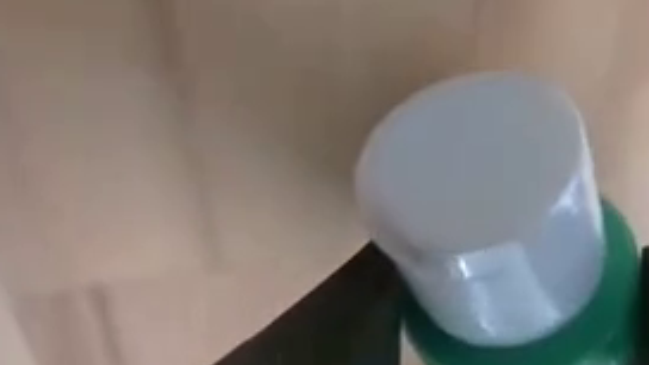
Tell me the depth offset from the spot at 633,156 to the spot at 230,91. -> -2.0 cm
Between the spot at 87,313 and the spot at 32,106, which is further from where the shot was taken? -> The spot at 87,313
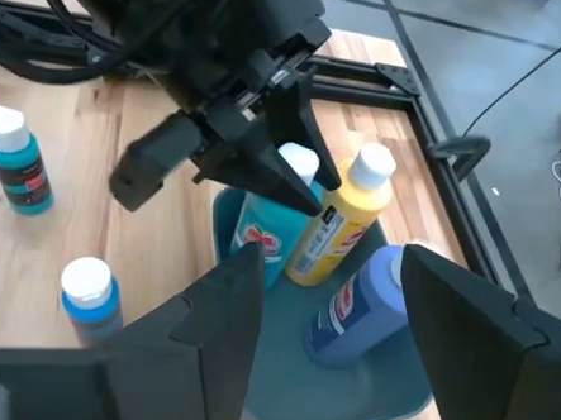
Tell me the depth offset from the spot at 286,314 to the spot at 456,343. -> -30.1 cm
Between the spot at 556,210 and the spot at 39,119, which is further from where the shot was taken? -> The spot at 556,210
